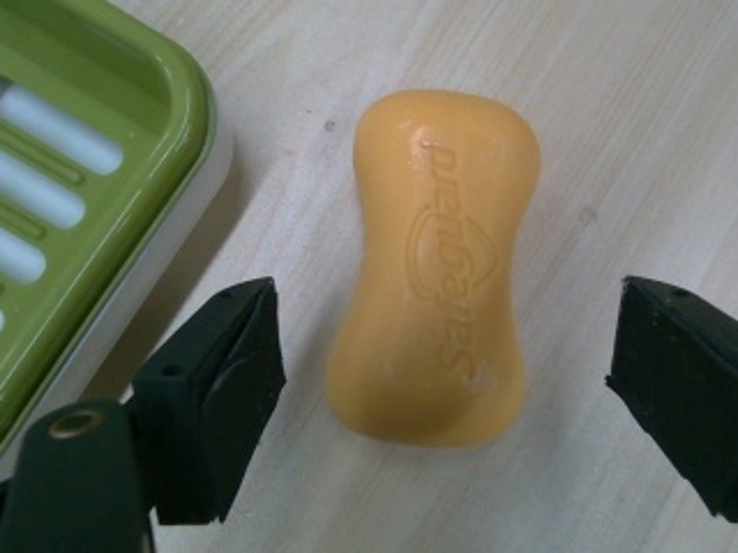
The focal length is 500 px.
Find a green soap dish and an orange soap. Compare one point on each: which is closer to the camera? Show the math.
Green soap dish: pixel (70, 144), depth ≈ 13.6 cm
Orange soap: pixel (425, 365), depth ≈ 11.6 cm
Comparison: 11.6 < 13.6
Answer: orange soap
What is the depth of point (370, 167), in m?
0.127
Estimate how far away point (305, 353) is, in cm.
14.5
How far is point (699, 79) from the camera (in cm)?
16.8
